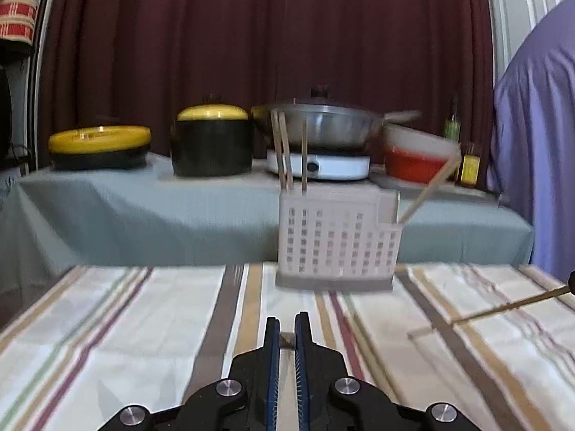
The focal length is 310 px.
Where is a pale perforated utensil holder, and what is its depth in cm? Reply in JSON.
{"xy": [339, 234], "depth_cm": 43.6}
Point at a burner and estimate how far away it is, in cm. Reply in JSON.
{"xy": [322, 167], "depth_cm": 63.7}
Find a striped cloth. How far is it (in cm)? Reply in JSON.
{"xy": [540, 376], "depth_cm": 25.7}
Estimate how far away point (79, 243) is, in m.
0.605
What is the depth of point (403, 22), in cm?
87.7
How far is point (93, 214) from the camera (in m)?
0.584
